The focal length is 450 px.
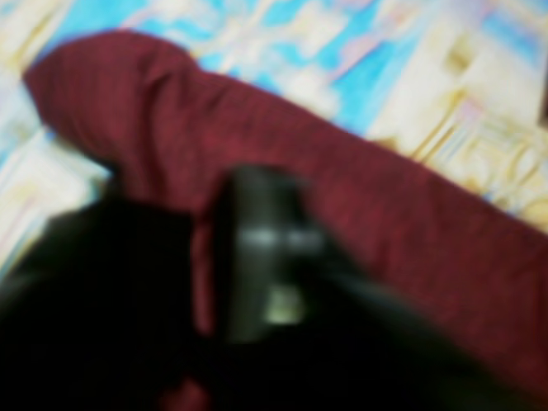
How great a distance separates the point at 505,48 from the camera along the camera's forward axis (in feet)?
0.438

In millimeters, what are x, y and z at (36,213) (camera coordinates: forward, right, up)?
(100, -57, -2)

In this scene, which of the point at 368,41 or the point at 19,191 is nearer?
the point at 19,191

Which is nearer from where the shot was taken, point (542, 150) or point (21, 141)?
point (21, 141)

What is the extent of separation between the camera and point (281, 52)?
11.8cm

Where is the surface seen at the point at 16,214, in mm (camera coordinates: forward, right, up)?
(100, -62, -2)

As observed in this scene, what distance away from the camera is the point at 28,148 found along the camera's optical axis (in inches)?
3.98

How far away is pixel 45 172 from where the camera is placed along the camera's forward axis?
0.101 meters

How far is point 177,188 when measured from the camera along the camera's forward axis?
99mm

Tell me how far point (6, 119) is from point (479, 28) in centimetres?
12.5

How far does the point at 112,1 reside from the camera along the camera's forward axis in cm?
10.9

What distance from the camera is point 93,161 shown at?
10.1cm

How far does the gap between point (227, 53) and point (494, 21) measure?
0.241 feet

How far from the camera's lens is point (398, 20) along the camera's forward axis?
0.127m

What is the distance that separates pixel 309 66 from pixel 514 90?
0.185ft

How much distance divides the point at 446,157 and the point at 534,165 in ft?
0.078

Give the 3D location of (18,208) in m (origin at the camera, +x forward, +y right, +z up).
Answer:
(0.100, -0.062, -0.001)

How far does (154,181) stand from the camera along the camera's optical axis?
0.098 m

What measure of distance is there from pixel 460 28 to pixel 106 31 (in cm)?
9.3
